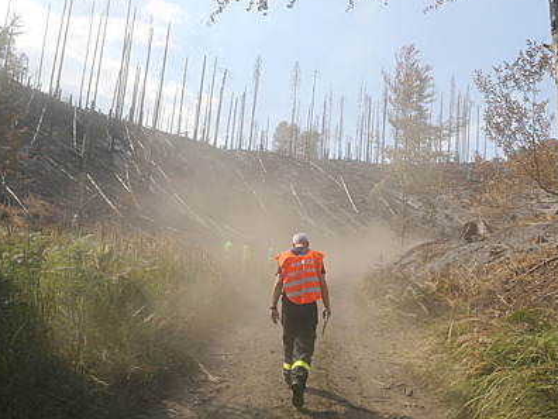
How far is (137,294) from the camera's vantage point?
21.4ft

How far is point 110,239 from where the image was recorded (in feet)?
29.6

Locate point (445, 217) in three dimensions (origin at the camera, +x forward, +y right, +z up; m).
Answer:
(35.75, 15.23, -0.77)

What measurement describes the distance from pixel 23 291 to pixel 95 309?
1332 millimetres

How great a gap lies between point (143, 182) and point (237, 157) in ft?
58.5

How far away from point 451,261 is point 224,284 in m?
6.27

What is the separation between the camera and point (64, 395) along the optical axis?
145 inches

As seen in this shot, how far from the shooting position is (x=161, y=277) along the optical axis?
26.4ft

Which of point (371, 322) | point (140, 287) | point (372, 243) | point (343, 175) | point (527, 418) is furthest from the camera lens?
point (343, 175)

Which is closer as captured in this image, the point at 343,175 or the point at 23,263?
the point at 23,263

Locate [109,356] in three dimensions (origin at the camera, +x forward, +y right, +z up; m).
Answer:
(4.55, -1.89, -1.64)

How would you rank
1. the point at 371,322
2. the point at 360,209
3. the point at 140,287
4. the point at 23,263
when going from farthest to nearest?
the point at 360,209 → the point at 371,322 → the point at 140,287 → the point at 23,263

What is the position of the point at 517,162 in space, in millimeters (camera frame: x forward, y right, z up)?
(6501, 3988, 773)

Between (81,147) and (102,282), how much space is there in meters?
32.5

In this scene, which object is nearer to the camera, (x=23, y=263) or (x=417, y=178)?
(x=23, y=263)

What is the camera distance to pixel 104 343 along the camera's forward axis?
4.84 m

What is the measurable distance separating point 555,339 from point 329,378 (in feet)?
9.32

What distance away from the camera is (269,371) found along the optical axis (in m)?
5.77

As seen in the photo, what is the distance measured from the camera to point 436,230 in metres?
32.9

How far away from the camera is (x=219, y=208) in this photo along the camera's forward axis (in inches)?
1369

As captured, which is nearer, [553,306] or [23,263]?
[23,263]

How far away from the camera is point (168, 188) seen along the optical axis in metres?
34.8

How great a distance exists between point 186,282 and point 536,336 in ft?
21.6
